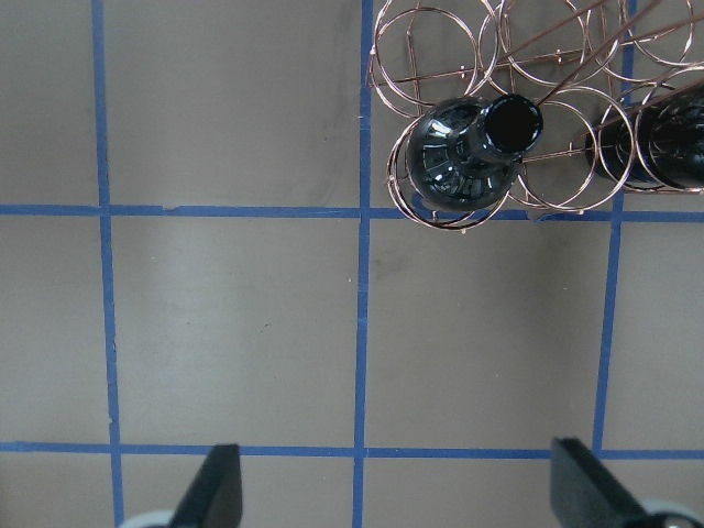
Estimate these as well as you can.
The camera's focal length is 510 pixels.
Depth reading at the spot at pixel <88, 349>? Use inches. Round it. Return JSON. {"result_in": 20}
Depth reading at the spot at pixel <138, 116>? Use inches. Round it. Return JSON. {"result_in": 18}
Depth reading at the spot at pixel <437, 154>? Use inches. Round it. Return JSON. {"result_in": 12}
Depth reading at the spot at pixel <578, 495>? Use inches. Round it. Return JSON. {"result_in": 5}
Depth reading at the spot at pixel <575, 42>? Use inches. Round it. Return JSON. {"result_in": 18}
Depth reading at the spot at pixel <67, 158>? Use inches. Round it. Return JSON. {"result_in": 19}
